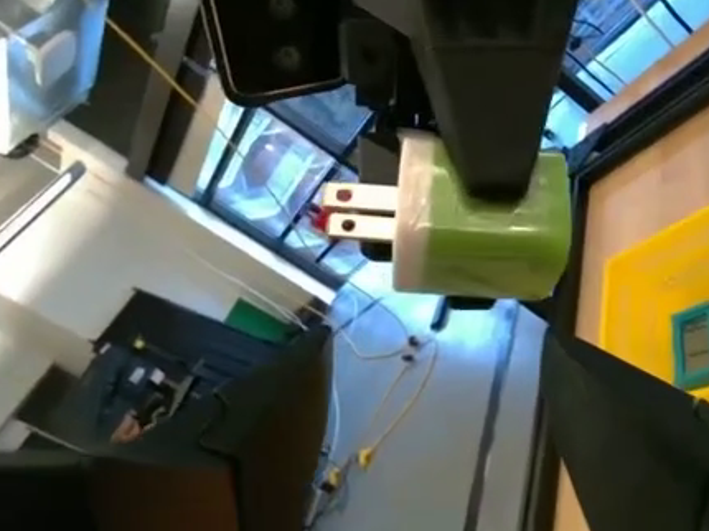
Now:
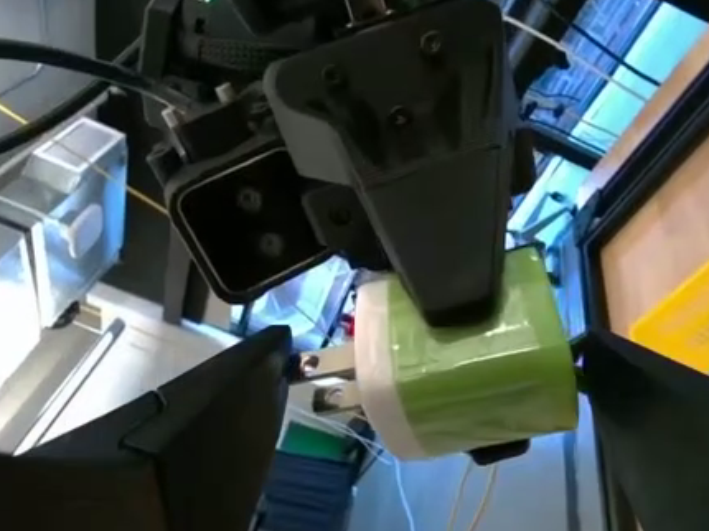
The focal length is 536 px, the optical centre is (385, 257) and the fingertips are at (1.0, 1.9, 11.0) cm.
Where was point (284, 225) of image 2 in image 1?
[306, 43]
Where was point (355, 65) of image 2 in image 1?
out of view
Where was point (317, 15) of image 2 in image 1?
out of view
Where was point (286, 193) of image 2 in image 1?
[317, 12]
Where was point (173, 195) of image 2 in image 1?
out of view
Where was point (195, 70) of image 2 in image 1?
out of view
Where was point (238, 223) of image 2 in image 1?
[263, 26]
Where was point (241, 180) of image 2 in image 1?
out of view
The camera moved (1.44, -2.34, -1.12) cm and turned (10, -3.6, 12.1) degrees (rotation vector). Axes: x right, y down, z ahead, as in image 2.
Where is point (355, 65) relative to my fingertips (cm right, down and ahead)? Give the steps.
Match in image 1: out of view, so can't triangulate
Estimated depth ≈ 12.7 cm
Right of the camera = (x - centre x) · depth / focal length = (355 - 385) · 12.7 / 536 = -0.7 cm
Down from the camera = (y - centre y) · depth / focal length = (65 - 257) · 12.7 / 536 = -4.5 cm
From the fingertips = (right, down, depth) - fingertips = (-0.7, -4.5, 12.7) - (1.0, 1.9, 11.0) = (-1.7, -6.4, 1.7) cm
Between the fingers? no
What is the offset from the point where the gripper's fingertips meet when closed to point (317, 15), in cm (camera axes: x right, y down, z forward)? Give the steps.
Match in image 1: out of view, so can't triangulate
Estimated depth ≈ 14.1 cm
Right of the camera = (x - centre x) · depth / focal length = (317 - 385) · 14.1 / 536 = -1.8 cm
Down from the camera = (y - centre y) · depth / focal length = (15 - 257) · 14.1 / 536 = -6.4 cm
From the fingertips = (right, down, depth) - fingertips = (-1.8, -6.4, 14.1) - (1.0, 1.9, 11.0) = (-2.8, -8.3, 3.1) cm
Between the fingers? no
